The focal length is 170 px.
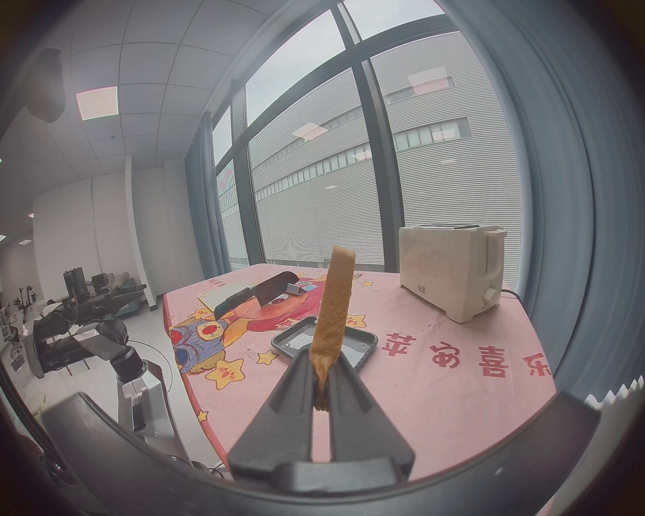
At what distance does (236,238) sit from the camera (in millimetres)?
2099

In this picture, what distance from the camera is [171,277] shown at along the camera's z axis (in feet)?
9.065

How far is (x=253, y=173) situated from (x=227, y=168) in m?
0.574

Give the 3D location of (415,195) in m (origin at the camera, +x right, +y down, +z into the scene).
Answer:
(0.446, -0.301, 0.748)

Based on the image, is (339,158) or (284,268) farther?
(339,158)

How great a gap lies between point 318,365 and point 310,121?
56.42 inches

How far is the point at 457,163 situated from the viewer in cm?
58.0

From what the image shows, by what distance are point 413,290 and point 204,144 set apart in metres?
2.857

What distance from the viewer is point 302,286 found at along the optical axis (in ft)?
1.856

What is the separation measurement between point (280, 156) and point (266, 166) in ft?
0.738

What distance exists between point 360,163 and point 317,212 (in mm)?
452

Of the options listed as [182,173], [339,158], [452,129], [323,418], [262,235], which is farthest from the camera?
[182,173]

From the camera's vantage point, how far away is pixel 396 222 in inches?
30.67

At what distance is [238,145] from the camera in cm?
157.4

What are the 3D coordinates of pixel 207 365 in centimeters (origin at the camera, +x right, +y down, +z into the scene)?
(-19.1, 17.9, 22.7)

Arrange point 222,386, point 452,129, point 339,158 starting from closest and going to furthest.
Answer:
point 222,386, point 452,129, point 339,158

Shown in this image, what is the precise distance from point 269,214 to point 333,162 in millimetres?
849

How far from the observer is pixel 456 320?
247 mm

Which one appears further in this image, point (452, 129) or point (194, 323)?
point (452, 129)

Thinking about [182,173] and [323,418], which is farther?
[182,173]

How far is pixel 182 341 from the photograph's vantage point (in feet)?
0.960

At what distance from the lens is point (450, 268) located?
255 mm

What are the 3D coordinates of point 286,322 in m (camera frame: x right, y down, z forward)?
(-0.076, 0.136, 0.351)
